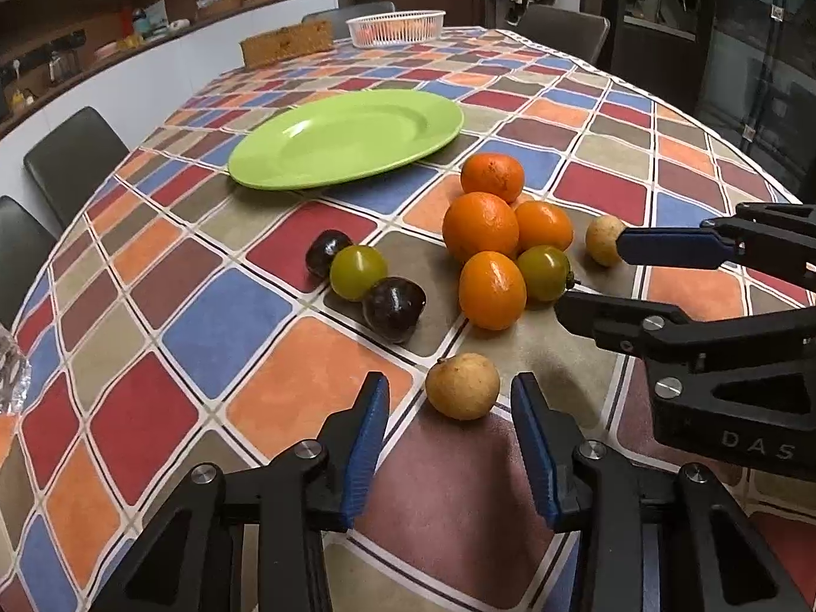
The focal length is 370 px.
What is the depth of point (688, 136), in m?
0.352
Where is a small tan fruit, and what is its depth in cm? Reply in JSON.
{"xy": [461, 384], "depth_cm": 12.4}
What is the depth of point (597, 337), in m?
0.120
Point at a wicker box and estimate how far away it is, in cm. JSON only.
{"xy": [310, 37], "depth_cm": 74.9}
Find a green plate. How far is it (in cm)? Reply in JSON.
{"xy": [350, 136], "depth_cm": 31.6}
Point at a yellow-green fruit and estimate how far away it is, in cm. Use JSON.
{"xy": [543, 267], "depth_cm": 16.5}
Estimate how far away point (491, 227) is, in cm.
17.1
